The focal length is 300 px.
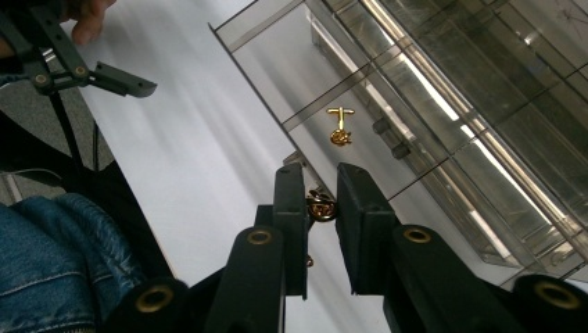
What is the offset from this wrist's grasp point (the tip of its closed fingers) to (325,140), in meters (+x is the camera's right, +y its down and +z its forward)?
(0.019, -0.029, 0.151)

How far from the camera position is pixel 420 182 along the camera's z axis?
0.247m

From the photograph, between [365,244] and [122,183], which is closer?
[365,244]

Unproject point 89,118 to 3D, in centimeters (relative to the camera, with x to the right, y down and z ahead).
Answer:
(-70.9, -16.6, 104.1)

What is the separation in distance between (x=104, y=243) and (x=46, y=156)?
0.684 ft

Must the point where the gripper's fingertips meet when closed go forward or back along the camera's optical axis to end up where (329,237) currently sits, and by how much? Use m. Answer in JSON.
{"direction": "forward", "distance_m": 0.135}

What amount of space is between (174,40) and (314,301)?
274 millimetres

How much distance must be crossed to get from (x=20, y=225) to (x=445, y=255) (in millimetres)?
356

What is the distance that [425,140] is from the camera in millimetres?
207

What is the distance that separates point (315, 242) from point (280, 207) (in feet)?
0.583

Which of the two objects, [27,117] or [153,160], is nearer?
[153,160]

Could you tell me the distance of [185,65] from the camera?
0.291 meters

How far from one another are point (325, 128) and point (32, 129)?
1259 mm

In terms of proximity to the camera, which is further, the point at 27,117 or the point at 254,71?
the point at 27,117

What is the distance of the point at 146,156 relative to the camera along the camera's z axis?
277 millimetres

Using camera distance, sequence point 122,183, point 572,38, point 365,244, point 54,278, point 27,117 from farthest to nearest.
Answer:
point 27,117 → point 122,183 → point 54,278 → point 572,38 → point 365,244

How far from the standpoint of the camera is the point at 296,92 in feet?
0.902

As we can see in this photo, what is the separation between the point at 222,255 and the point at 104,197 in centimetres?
20.1

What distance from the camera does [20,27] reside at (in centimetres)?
19.2

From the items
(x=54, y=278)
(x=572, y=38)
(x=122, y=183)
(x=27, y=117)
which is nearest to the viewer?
(x=572, y=38)

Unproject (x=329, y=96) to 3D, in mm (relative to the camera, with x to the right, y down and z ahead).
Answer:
(22, -43, 185)

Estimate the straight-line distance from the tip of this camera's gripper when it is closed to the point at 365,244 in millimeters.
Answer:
40

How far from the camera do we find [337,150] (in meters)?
0.260

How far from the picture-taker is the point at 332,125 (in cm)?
26.5

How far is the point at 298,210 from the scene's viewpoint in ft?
0.254

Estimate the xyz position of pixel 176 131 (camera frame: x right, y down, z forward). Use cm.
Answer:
(-10.8, -3.3, 27.9)

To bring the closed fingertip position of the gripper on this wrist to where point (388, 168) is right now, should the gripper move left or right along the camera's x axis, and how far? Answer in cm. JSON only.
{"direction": "right", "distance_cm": 7.1}
